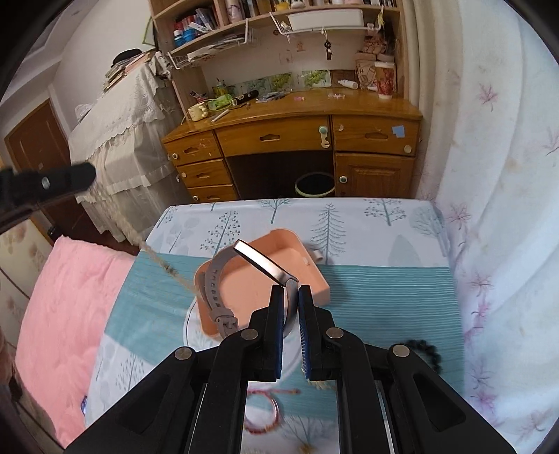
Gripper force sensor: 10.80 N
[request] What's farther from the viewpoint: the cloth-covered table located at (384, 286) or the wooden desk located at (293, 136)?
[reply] wooden desk
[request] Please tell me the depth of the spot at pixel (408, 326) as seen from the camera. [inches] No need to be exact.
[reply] 10
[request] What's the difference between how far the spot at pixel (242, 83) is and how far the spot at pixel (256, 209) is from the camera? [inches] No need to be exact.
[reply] 23
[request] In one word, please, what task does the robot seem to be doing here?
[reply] Sorting
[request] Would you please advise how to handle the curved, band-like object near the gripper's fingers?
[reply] Grip it gently, without squeezing.
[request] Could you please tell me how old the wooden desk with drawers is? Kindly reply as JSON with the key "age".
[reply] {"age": "can't tell from the photo"}
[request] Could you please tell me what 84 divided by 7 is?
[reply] 84 divided by 7 is 12.
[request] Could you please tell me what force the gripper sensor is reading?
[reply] 10.80 N
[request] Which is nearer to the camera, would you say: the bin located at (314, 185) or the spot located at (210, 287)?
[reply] spot located at (210, 287)
